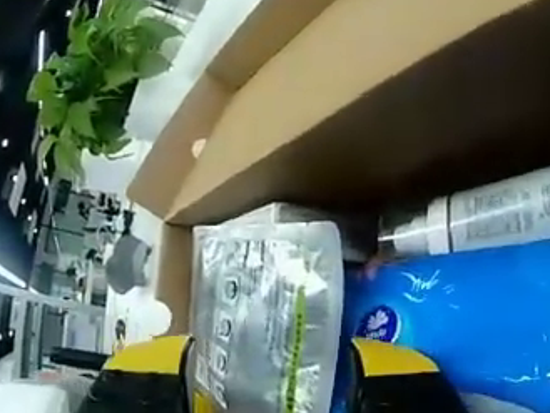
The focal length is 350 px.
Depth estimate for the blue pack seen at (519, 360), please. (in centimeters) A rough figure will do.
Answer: It's roughly 7 centimeters from the lens.
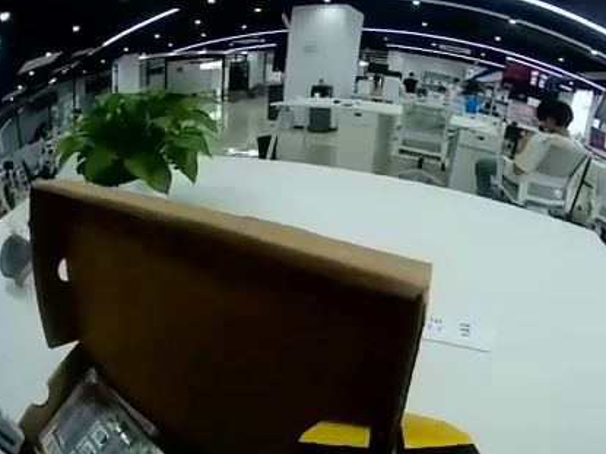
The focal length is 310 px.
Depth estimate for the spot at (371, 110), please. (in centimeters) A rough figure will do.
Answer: It's roughly 274 centimeters from the lens.
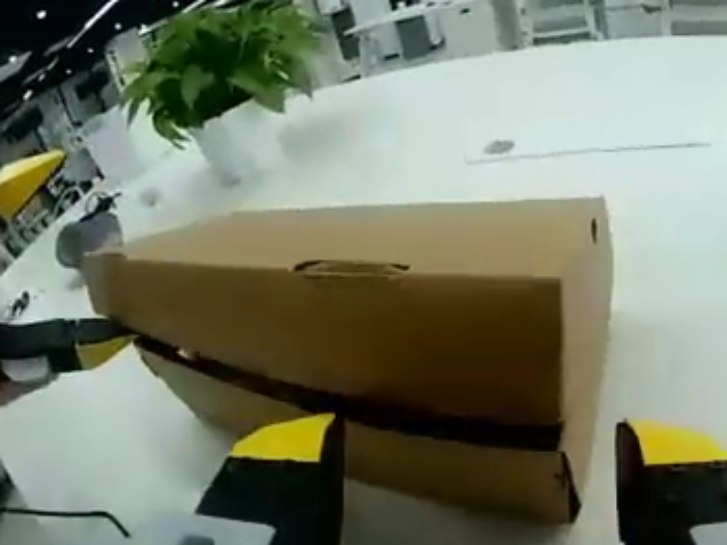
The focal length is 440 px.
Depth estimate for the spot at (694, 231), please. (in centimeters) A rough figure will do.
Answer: It's roughly 27 centimeters from the lens.
